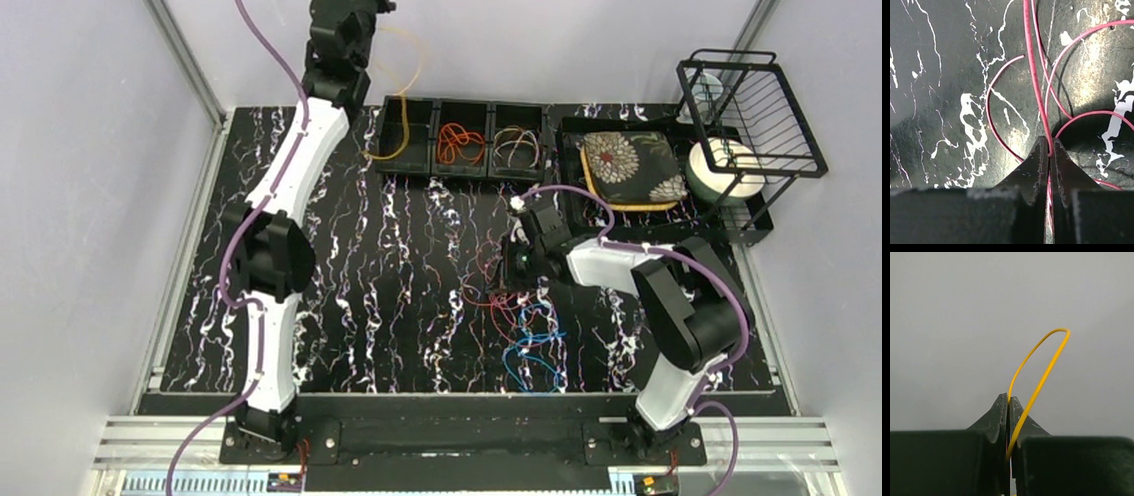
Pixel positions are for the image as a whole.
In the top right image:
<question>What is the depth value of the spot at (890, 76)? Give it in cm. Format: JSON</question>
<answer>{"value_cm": 24.0}</answer>
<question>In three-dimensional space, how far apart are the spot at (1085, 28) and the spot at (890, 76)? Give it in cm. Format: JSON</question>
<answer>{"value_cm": 18.5}</answer>
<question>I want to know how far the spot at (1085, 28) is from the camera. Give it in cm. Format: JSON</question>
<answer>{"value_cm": 11.2}</answer>
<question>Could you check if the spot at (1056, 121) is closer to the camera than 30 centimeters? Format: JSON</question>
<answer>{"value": true}</answer>
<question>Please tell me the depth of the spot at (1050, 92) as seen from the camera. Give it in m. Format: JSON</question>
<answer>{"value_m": 0.138}</answer>
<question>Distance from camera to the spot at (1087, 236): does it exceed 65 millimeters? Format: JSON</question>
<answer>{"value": false}</answer>
